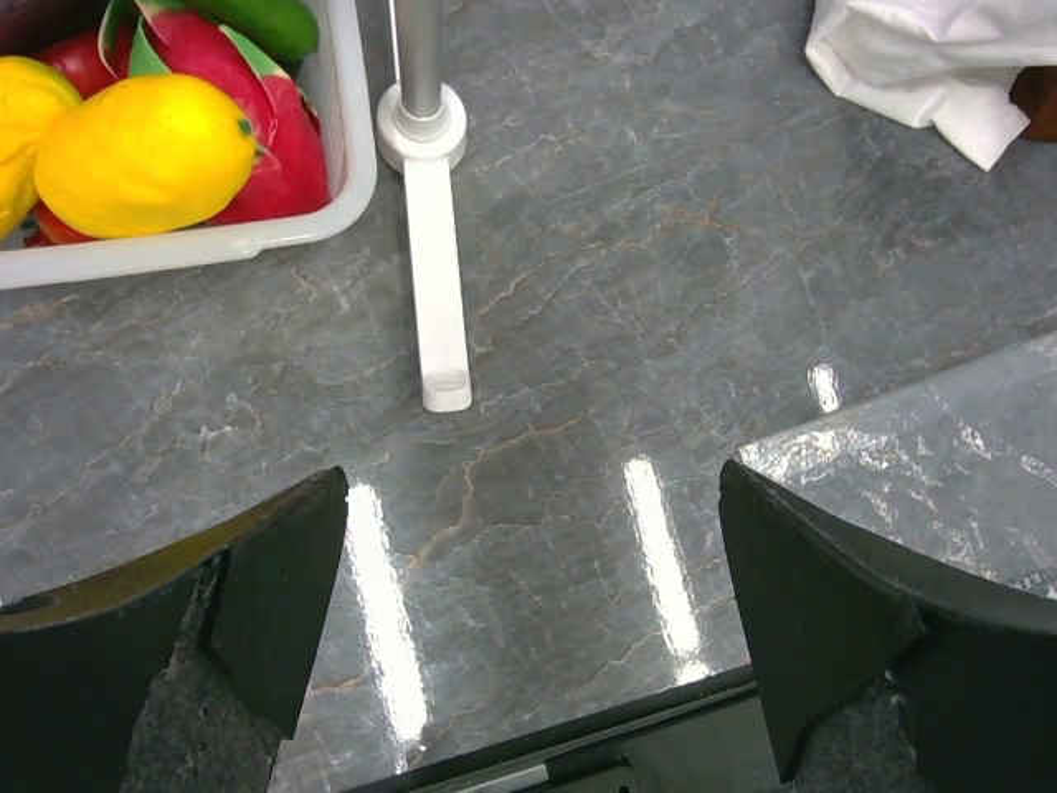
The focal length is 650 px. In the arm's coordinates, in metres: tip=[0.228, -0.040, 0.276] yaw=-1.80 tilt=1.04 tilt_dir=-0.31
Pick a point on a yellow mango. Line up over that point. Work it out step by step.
Yellow mango: pixel (156, 152)
Going straight down, the gripper lands at: (482, 492)
Error right in the image: about -0.138 m
Error up in the image: about 0.132 m
Image right, in the arm's axes = (cos(yaw), sin(yaw)) = (cos(-1.80), sin(-1.80)) = (-0.227, -0.974)
Image up, in the arm's axes = (-sin(yaw), cos(yaw)) = (0.974, -0.227)
Move = error right * image right + error up * image up = -0.138 * (-0.227, -0.974) + 0.132 * (0.974, -0.227) = (0.160, 0.104) m
Target = tip + move = (0.228, -0.040) + (0.160, 0.104) = (0.388, 0.064) m
Length of the move = sqrt(0.160^2 + 0.104^2) = 0.191 m
Lined up before the move (within 0.02 m)? 0.191 >= 0.02, so no
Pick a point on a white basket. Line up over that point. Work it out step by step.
White basket: pixel (332, 78)
Going straight down, the gripper lands at: (482, 492)
Error right in the image: about -0.084 m
Error up in the image: about 0.215 m
Image right, in the arm's axes = (cos(yaw), sin(yaw)) = (cos(-1.80), sin(-1.80)) = (-0.227, -0.974)
Image up, in the arm's axes = (-sin(yaw), cos(yaw)) = (0.974, -0.227)
Move = error right * image right + error up * image up = -0.084 * (-0.227, -0.974) + 0.215 * (0.974, -0.227) = (0.228, 0.033) m
Target = tip + move = (0.228, -0.040) + (0.228, 0.033) = (0.456, -0.007) m
Length of the move = sqrt(0.228^2 + 0.033^2) = 0.230 m
Lined up before the move (within 0.02 m)? 0.230 >= 0.02, so no
